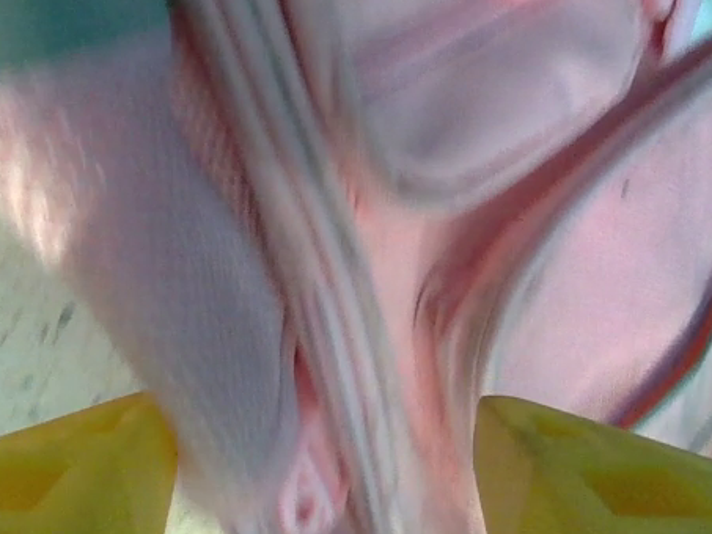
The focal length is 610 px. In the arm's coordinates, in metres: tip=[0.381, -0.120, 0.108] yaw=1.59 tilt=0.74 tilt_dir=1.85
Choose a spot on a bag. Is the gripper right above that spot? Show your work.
Bag: pixel (442, 63)
Where the gripper would land: (266, 385)
Gap right in the picture ≈ 0.060 m
Gap up in the picture ≈ 0.050 m
Picture right, in the arm's axes = (cos(yaw), sin(yaw)) = (cos(1.59), sin(1.59)) = (-0.019, 1.000)
Picture up, in the arm's axes = (-sin(yaw), cos(yaw)) = (-1.000, -0.019)
Move = gap right × picture right + gap up × picture up = 0.060 × (-0.019, 1.000) + 0.050 × (-1.000, -0.019) = (-0.051, 0.059) m
New position = tip + move = (0.381, -0.120) + (-0.051, 0.059) = (0.330, -0.061) m
Length of the move = √((-0.051)² + 0.059²) = 0.078 m
Lined up (within 0.02 m)? 0.078 ≥ 0.02, so no
